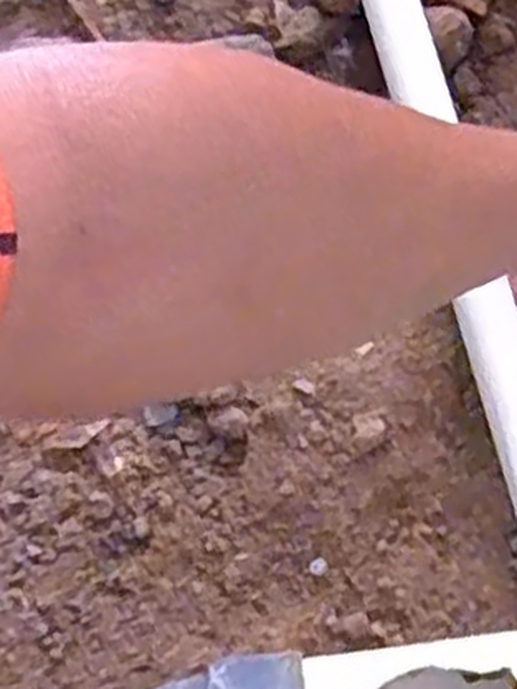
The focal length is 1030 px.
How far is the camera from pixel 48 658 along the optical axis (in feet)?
1.766

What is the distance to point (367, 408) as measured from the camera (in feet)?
1.847

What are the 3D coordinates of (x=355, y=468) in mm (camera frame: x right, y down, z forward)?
(52, 65, 559)

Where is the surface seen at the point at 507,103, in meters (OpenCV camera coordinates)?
(0.144, -0.139, 0.584)

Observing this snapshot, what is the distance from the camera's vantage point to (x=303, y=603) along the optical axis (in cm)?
55.1

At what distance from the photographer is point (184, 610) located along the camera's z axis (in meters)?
0.544

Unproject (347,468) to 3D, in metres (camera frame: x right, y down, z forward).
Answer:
(0.048, 0.065, 0.559)

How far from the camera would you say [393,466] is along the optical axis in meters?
0.562

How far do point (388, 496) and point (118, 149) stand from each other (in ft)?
1.278

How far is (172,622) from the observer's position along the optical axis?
54.3 cm

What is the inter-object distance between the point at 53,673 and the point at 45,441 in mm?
115

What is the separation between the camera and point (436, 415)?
567 mm

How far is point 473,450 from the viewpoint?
1.860 ft

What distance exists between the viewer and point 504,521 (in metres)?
0.566
